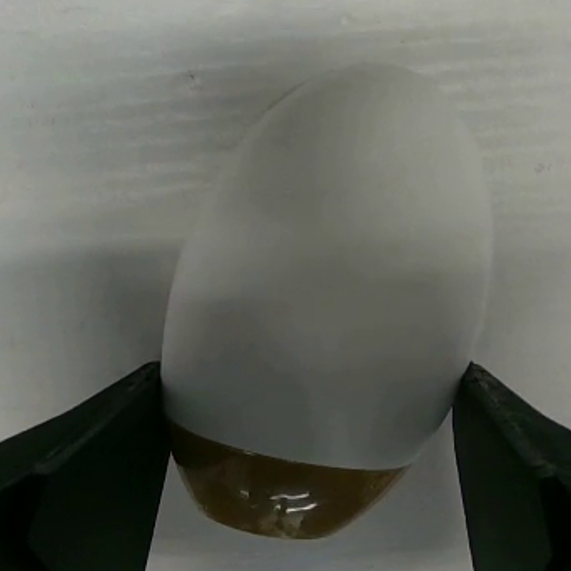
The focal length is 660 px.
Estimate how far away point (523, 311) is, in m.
0.149
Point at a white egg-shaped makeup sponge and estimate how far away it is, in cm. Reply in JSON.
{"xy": [331, 284], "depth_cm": 12.8}
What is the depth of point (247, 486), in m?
0.136
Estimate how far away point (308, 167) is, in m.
0.123
